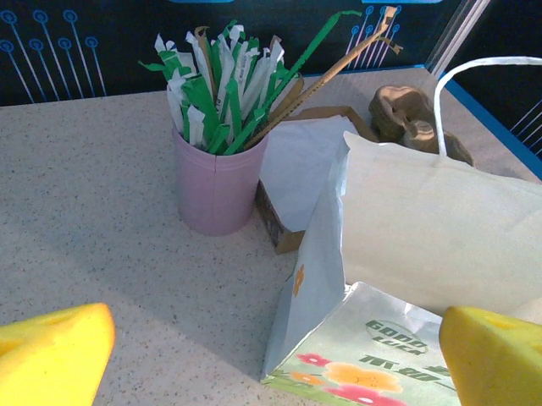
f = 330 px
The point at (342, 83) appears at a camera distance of 72 cm.
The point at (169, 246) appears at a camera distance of 42 cm.
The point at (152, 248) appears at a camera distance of 42 cm.
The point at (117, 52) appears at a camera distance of 54 cm.
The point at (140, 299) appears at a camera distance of 38 cm.
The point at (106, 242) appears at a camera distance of 41 cm.
